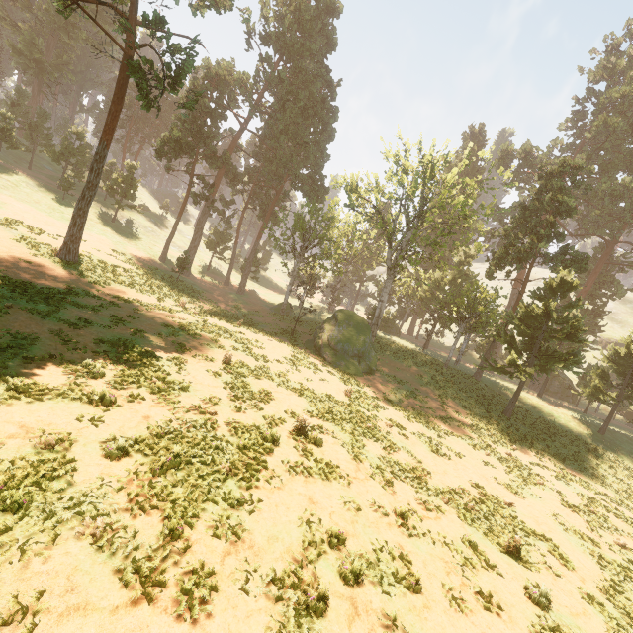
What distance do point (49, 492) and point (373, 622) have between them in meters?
7.55

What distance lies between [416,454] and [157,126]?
6925 centimetres

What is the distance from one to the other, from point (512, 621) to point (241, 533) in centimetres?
777

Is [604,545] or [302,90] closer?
[604,545]

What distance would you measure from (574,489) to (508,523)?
34.0ft

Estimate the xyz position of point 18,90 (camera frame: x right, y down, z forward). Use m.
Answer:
(-44.61, -33.81, 47.34)

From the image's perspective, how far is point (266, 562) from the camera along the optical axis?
7.31 metres

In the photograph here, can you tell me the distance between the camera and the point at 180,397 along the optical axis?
1264 cm

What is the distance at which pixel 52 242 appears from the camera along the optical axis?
1032 inches

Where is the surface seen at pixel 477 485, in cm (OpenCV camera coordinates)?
(828, 869, 1631)

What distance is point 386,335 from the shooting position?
45250 mm

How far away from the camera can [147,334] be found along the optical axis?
17484 millimetres

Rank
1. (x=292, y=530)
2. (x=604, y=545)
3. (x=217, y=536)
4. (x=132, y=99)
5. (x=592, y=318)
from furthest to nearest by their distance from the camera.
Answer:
(x=132, y=99), (x=592, y=318), (x=604, y=545), (x=292, y=530), (x=217, y=536)

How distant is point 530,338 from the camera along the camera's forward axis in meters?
29.6

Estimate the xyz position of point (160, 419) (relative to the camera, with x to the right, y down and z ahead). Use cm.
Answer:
(-526, 349, 1070)

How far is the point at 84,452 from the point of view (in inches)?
324

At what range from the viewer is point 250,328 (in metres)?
28.7

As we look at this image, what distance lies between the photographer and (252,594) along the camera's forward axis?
6.50m

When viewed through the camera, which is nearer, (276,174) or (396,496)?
(396,496)

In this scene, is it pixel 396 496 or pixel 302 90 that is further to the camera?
pixel 302 90

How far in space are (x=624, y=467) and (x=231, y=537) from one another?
113ft

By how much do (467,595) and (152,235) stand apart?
5342 centimetres

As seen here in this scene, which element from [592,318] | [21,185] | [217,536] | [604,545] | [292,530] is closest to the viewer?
[217,536]
